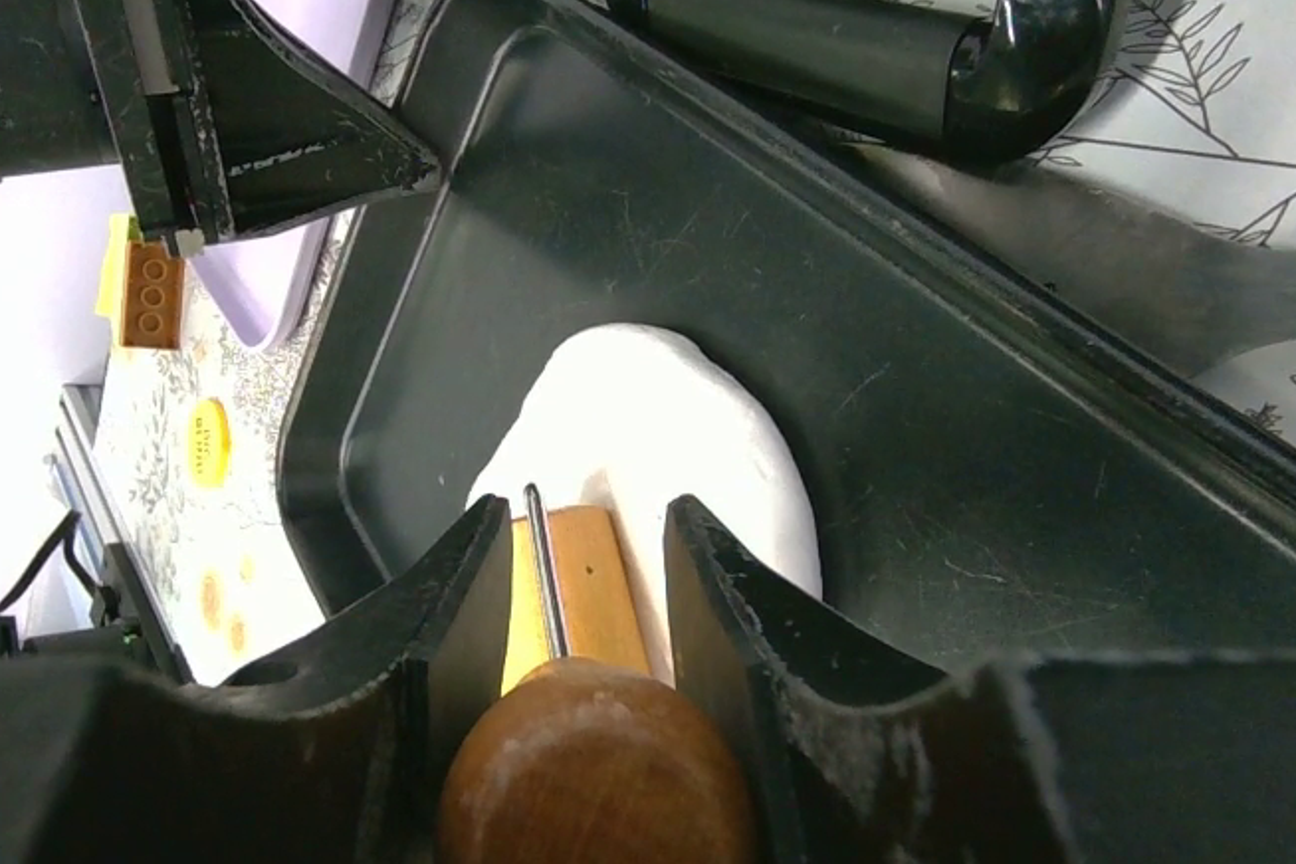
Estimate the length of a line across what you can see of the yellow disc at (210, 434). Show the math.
Real size: about 4.9 cm
Edges: (210, 399), (210, 486)
Size in pixels = 486 - 399 = 87 px
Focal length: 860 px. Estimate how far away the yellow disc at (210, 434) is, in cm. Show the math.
Depth = focal length * real size / size in pixels = 860 * 4.9 / 87 = 48.4 cm
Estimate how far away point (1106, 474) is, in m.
0.158
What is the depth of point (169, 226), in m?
0.250
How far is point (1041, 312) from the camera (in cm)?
16.0
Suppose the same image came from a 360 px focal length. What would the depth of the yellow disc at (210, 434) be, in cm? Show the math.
Depth = focal length * real size / size in pixels = 360 * 4.9 / 87 = 20.3 cm
